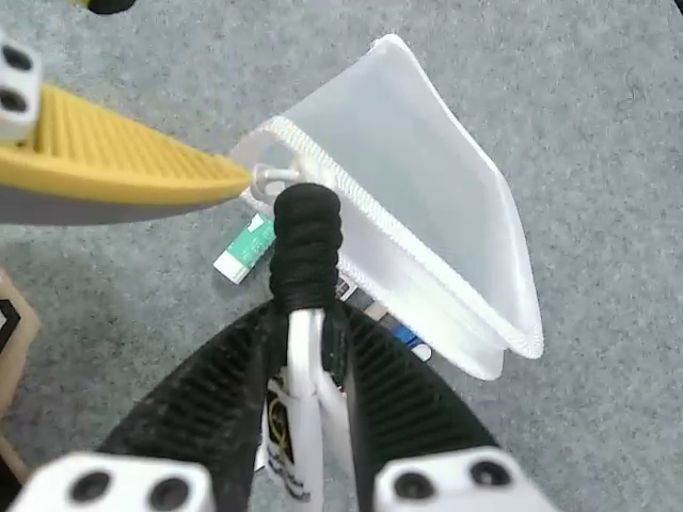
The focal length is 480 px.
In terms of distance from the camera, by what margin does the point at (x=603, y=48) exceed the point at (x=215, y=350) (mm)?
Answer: 256
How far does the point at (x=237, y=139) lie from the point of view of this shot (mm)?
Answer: 313
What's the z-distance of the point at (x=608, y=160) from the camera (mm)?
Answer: 362
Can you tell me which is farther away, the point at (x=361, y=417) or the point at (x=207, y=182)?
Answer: point at (x=207, y=182)
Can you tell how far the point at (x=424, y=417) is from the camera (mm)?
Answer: 91
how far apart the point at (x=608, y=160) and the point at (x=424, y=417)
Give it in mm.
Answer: 343
